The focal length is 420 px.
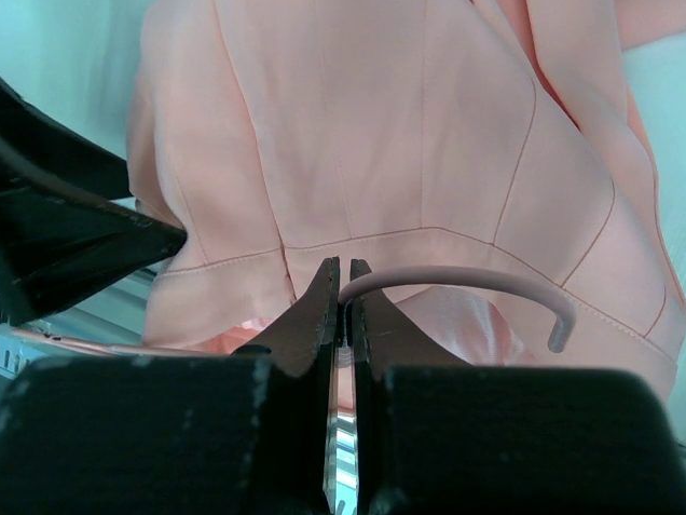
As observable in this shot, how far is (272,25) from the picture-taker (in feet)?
0.667

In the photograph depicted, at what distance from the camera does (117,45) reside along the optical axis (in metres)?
0.291

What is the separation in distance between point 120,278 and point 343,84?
15.1cm

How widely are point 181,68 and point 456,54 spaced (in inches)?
5.43

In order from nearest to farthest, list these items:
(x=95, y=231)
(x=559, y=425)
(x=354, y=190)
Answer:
(x=559, y=425) < (x=95, y=231) < (x=354, y=190)

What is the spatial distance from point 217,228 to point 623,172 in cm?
21.1

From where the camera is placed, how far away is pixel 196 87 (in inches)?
8.63

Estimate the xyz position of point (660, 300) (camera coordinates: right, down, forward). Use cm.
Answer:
(15.5, 2.1, 20.2)

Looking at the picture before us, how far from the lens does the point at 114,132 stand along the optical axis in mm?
303

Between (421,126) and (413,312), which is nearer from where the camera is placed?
(421,126)

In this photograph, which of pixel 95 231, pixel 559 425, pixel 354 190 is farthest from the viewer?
pixel 354 190

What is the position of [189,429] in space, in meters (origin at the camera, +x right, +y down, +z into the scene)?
(-0.012, 0.013, 0.032)

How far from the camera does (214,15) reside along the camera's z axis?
208 millimetres

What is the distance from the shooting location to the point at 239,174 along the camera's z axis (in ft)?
0.756

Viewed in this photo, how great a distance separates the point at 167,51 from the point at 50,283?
12.9cm

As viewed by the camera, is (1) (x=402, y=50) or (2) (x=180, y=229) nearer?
(1) (x=402, y=50)

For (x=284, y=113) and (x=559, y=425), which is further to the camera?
(x=284, y=113)

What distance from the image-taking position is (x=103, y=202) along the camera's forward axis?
7.69 inches

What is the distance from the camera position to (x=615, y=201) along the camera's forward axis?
195 millimetres

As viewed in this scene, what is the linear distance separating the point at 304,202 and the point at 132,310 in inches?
7.30

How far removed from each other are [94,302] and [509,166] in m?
0.318

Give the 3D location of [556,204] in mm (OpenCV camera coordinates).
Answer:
(102, -25, 200)

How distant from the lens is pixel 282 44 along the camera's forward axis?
0.205 m
